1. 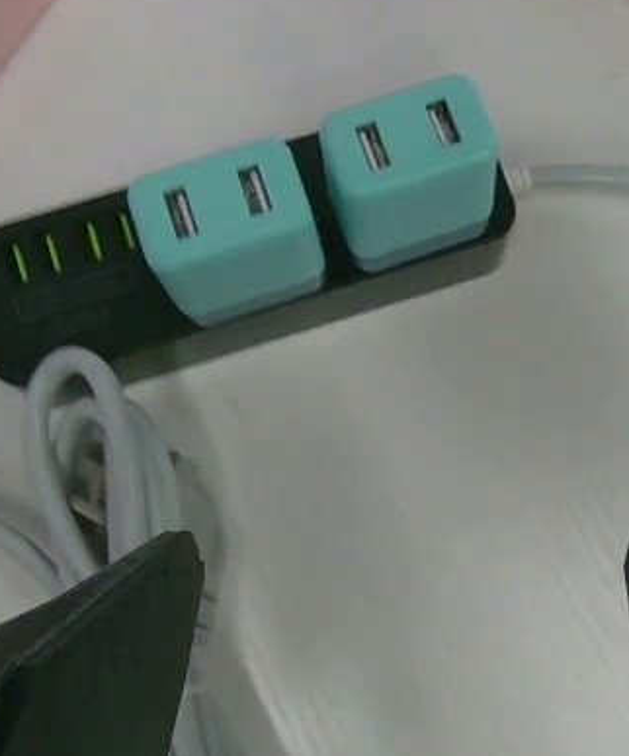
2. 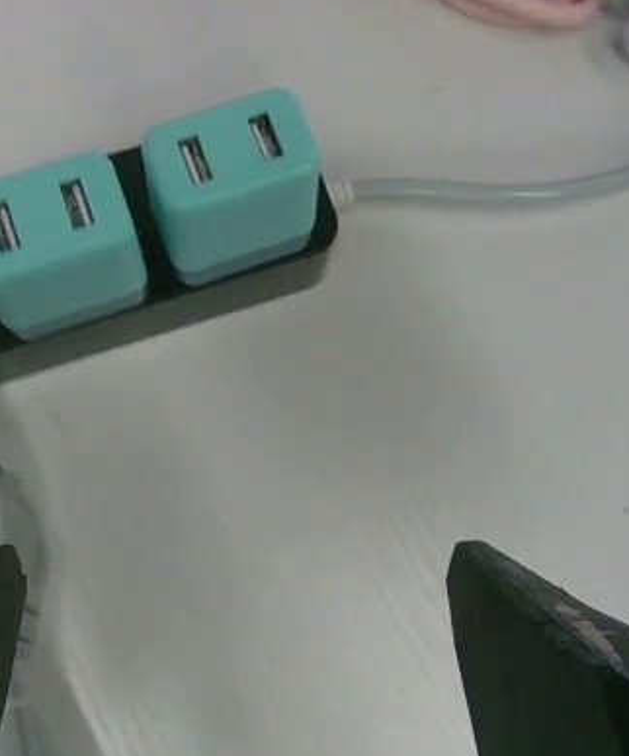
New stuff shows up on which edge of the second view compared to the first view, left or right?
right

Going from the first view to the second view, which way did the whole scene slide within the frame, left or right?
left

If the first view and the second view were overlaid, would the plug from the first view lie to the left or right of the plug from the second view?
right

